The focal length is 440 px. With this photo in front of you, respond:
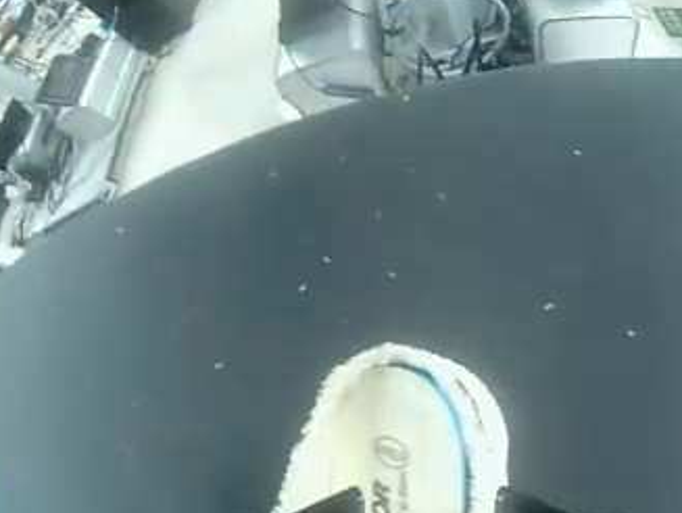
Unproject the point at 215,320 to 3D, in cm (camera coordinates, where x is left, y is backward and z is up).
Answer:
(7.2, -24.3, -3.4)

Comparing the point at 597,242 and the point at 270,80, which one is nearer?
the point at 597,242

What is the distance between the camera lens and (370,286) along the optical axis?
0.683 ft

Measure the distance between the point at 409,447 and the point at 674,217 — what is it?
0.15m

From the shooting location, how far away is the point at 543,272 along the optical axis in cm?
17.7

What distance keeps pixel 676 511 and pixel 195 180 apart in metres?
0.33

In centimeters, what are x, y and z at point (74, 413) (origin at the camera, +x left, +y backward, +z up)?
(21.8, -28.8, -10.9)

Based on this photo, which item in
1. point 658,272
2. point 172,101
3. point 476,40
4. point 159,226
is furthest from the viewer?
point 172,101

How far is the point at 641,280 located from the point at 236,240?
8.32 inches

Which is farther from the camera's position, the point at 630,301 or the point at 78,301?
the point at 78,301

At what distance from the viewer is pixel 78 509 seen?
0.871 feet

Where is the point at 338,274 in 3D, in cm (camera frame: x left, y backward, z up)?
(0.1, -21.7, -0.9)

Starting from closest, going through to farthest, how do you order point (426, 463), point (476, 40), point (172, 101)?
point (426, 463) < point (476, 40) < point (172, 101)

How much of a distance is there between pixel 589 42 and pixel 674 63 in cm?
73.1

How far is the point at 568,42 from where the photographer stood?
2.467 ft

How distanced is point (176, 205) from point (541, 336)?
24.1 centimetres

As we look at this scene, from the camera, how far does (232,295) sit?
24.2 cm

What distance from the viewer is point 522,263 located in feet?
0.60

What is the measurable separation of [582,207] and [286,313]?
0.15 meters

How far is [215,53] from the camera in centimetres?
160.0

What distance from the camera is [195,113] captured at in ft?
4.96

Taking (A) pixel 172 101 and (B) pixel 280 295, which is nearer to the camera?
(B) pixel 280 295

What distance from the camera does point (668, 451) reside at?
0.429 ft
